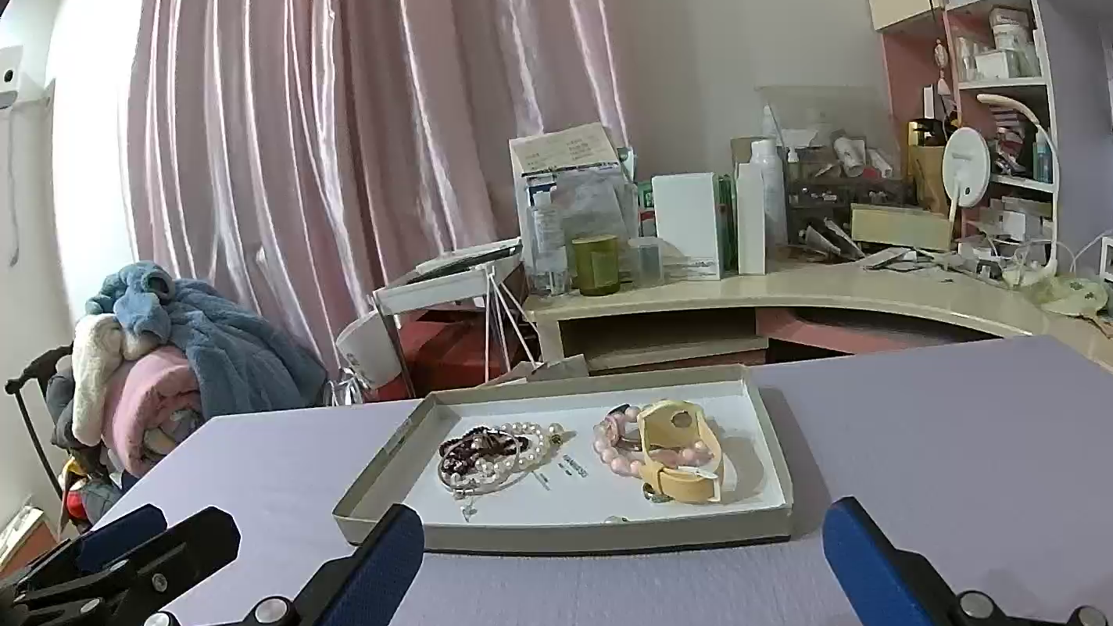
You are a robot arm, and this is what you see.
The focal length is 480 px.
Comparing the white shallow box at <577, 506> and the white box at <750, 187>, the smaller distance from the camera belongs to the white shallow box.
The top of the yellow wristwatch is 0.041 meters above the work surface.
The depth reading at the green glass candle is 0.784 meters.
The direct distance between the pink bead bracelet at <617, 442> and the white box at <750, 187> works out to 0.596 meters.
